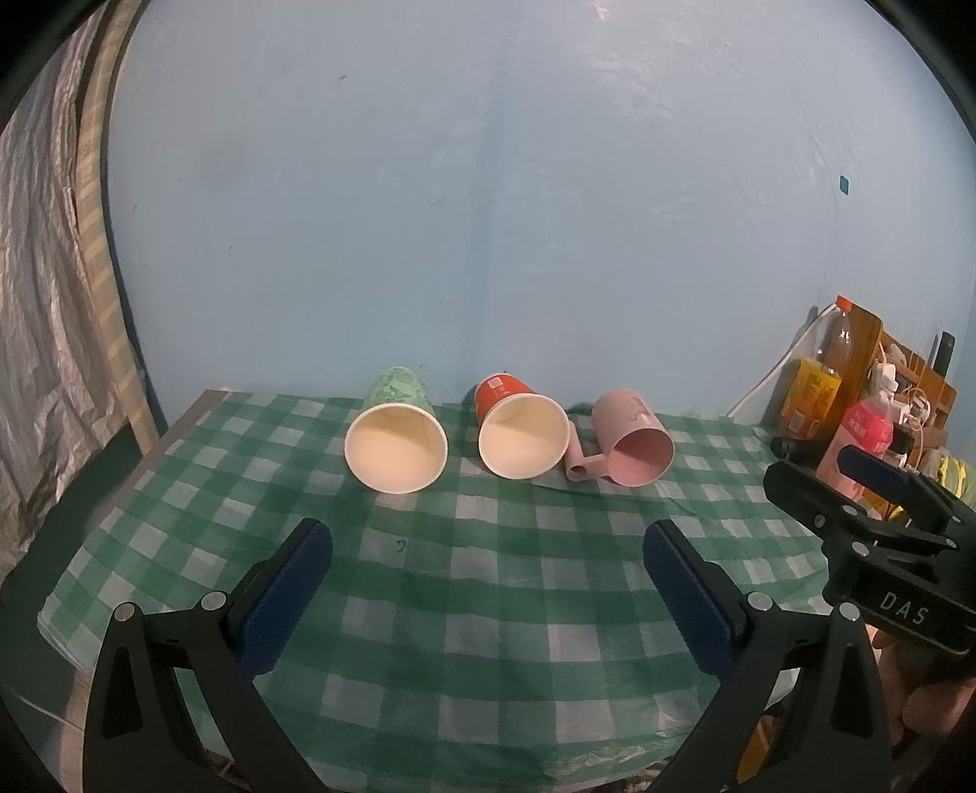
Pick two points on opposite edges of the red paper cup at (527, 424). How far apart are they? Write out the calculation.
Actual size ~ 8.4 cm
Edges: (479, 429), (568, 421)
Size in pixels = sqrt((568 - 479)**2 + (429 - 421)**2) = 89 px
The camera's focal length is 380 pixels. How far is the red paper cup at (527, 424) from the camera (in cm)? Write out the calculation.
Depth = focal length * actual size / size in pixels = 380 * 8.4 / 89 = 35.9 cm
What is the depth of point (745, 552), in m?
0.289
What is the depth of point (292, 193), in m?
0.321
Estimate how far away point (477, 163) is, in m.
0.328
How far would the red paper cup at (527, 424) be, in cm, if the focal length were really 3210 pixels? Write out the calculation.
Depth = focal length * actual size / size in pixels = 3210 * 8.4 / 89 = 303.0 cm
